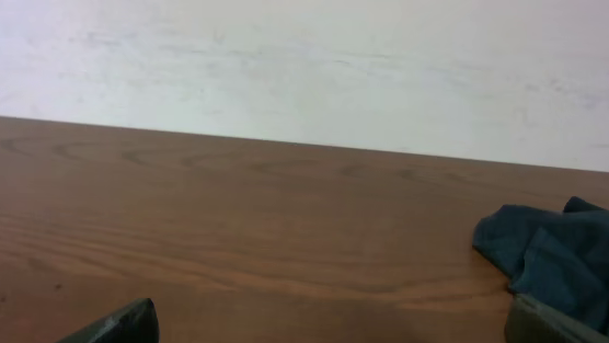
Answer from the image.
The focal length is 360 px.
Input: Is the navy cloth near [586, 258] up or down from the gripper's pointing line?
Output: down
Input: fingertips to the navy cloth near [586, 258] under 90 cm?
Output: yep
